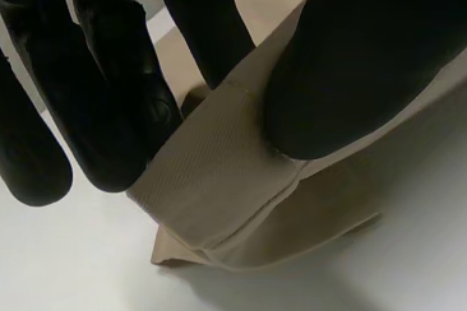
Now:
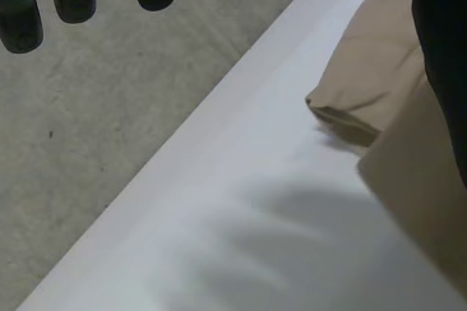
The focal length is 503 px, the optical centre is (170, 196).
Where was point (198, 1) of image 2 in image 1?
out of view
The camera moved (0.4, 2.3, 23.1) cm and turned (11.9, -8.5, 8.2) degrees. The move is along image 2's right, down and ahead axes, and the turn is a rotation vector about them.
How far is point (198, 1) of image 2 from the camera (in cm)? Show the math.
Match in image 1: out of view, so can't triangulate
Depth by eye ≈ 55.9 cm
